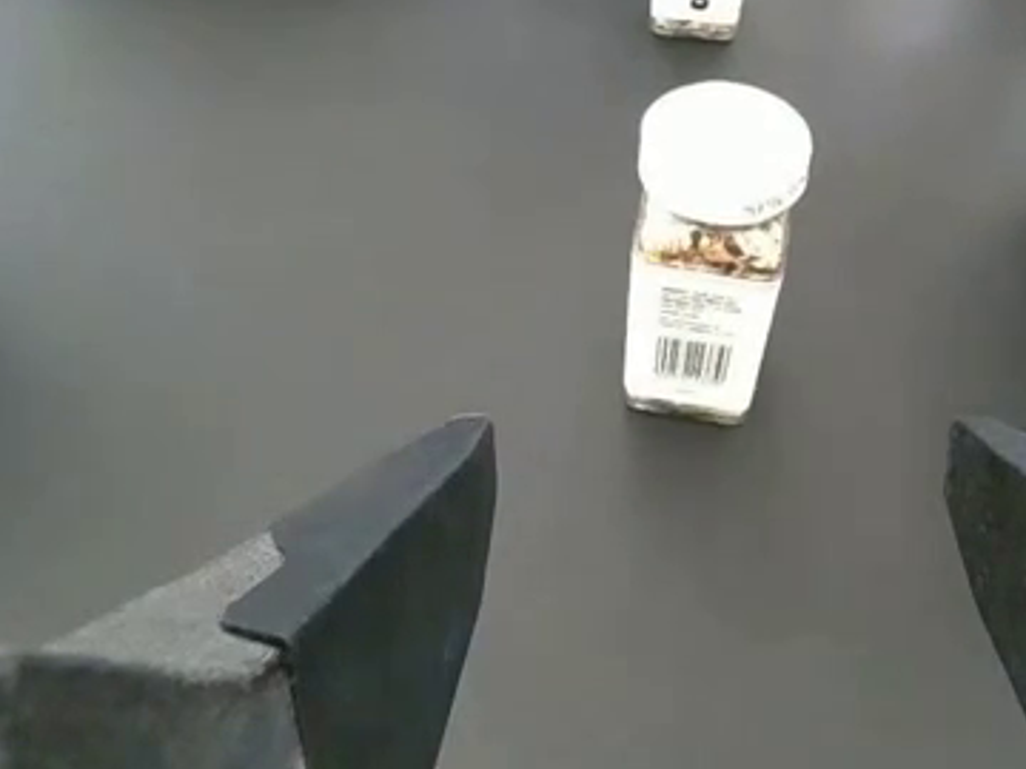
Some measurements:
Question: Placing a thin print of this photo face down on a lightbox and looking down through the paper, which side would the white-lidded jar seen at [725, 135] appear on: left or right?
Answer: left

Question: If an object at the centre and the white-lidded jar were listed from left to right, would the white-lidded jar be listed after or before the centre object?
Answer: after

